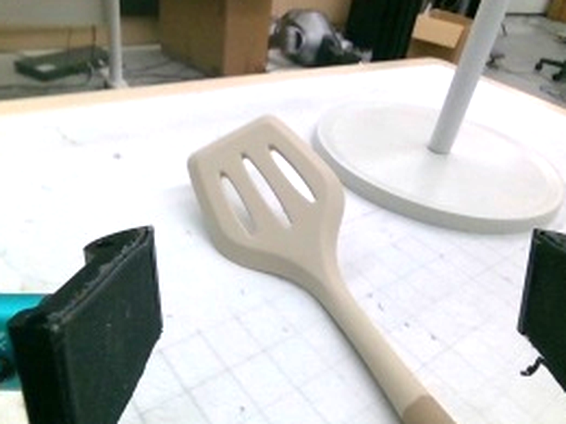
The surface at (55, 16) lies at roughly 175.0 cm from the camera.
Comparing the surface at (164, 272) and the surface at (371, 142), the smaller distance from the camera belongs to the surface at (164, 272).
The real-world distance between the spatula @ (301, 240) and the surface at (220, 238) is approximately 4.6 cm.
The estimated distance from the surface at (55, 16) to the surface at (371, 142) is 175.3 cm.
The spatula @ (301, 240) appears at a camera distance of 25.4 cm.
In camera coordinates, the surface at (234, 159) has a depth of 28.4 cm.
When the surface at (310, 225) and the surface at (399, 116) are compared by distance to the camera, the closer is the surface at (310, 225).
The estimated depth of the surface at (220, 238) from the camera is 26.5 cm.
